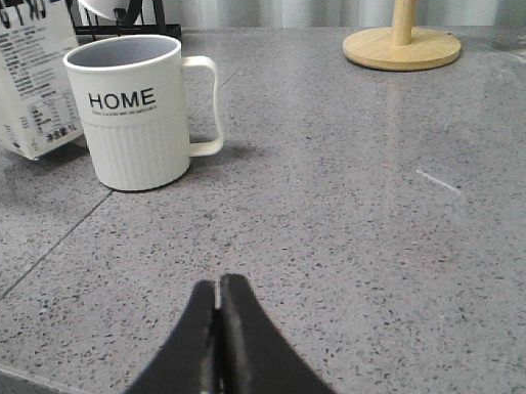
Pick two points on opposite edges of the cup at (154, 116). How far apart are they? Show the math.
True size ~ 11.3 cm
Opposite edges: (131, 36), (173, 180)
Size in the image = sqrt((173 - 131)**2 + (180 - 36)**2) = 150 px
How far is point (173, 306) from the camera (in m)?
0.268
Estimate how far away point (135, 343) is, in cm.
24.9
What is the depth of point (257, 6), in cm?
77.8
